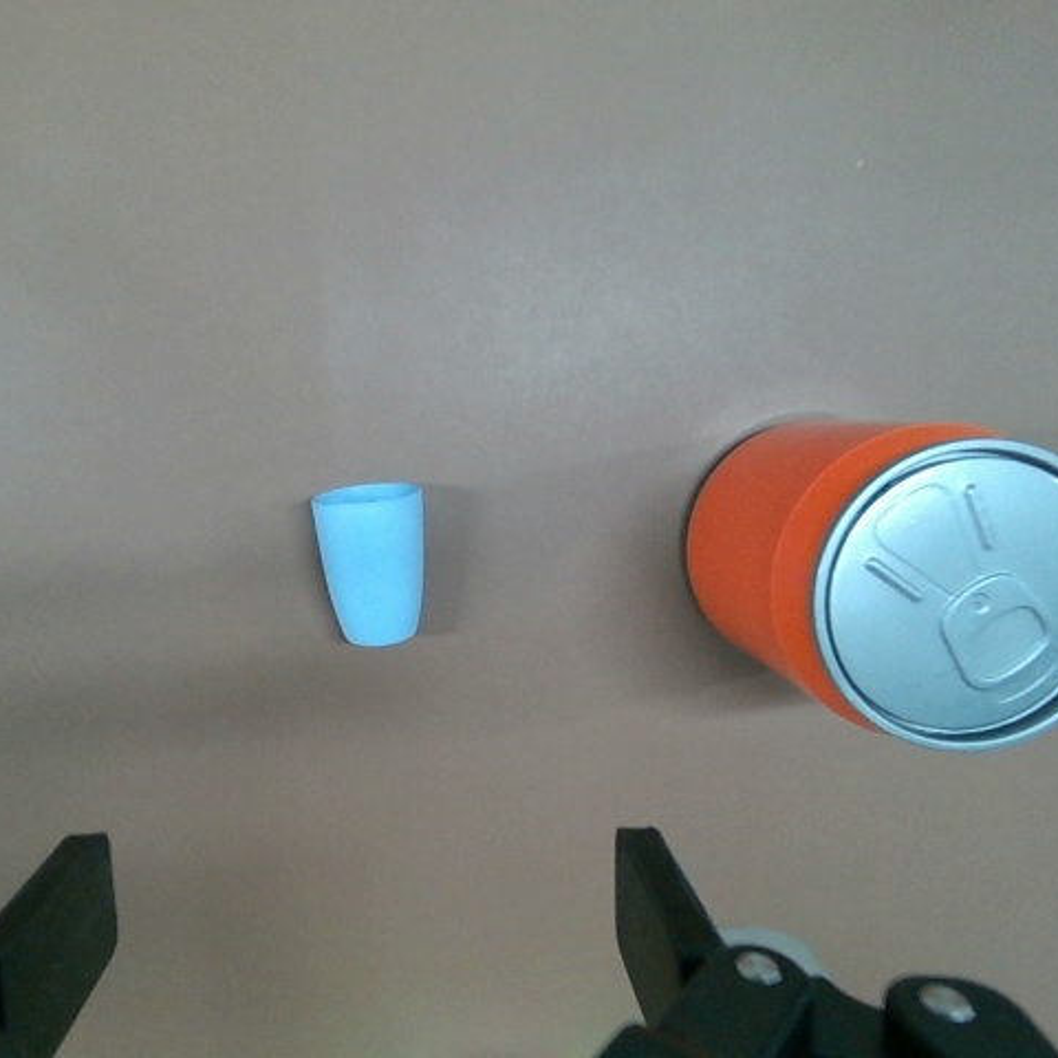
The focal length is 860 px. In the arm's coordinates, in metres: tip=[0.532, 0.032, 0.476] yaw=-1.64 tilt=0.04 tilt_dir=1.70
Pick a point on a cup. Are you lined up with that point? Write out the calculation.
Cup: at (364, 523)
Going straight down, the gripper lands at: (427, 538)
Error right in the picture ≈ -0.041 m
Error up in the picture ≈ 0.015 m
Picture right, in the arm's axes = (cos(yaw), sin(yaw)) = (cos(-1.64), sin(-1.64)) = (-0.069, -0.998)
Picture up, in the arm's axes = (-sin(yaw), cos(yaw)) = (0.998, -0.069)
Move = error right × picture right + error up × picture up = -0.041 × (-0.069, -0.998) + 0.015 × (0.998, -0.069) = (0.018, 0.040) m
Target = tip + move = (0.532, 0.032) + (0.018, 0.040) = (0.550, 0.072) m
Distance to move = √(0.018² + 0.040²) = 0.044 m
Lined up (within 0.02 m)? 0.044 ≥ 0.02, so no
